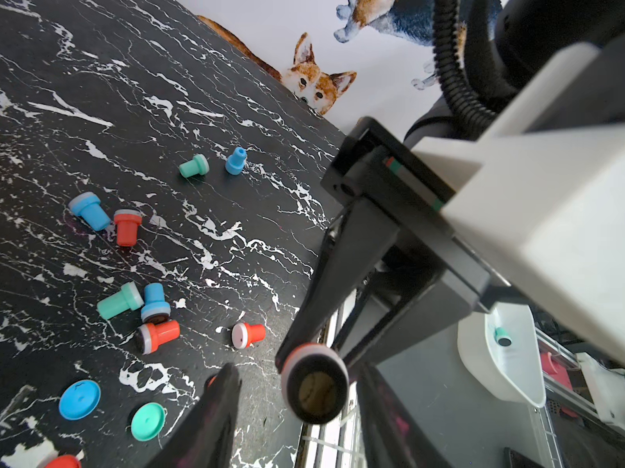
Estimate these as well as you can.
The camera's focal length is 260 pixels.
1. In this picture, how far from the camera is the point at column 116, row 185?
[A] 30 cm [B] 47 cm [C] 74 cm [D] 117 cm
[A] 30 cm
2. Depth check: which is nearer the camera, the point at column 300, row 445 or the point at column 596, row 413?
[A] the point at column 596, row 413 [B] the point at column 300, row 445
[B] the point at column 300, row 445
3. depth from camera for the point at column 191, row 284
[A] 128 cm [B] 30 cm [C] 62 cm [D] 263 cm
[B] 30 cm
4. Need depth of the point at column 265, row 158 from the camera.
[A] 11 cm [B] 17 cm [C] 28 cm [D] 46 cm
[D] 46 cm
5. If I drew a straight line from the point at column 265, row 158 to the point at column 453, row 279, how long would it be?
[A] 24 cm [B] 40 cm
[B] 40 cm
6. Find the distance between the point at column 267, row 364 and the camera.
[A] 93 cm [B] 32 cm [C] 54 cm [D] 18 cm
[B] 32 cm
7. How far does the camera sit from the point at column 453, row 279?
[A] 55 cm [B] 32 cm [C] 11 cm [D] 19 cm
[C] 11 cm
8. Calculate the distance from the point at column 267, row 364 to the point at column 191, row 284.
[A] 13 cm [B] 7 cm [C] 4 cm [D] 23 cm
[A] 13 cm
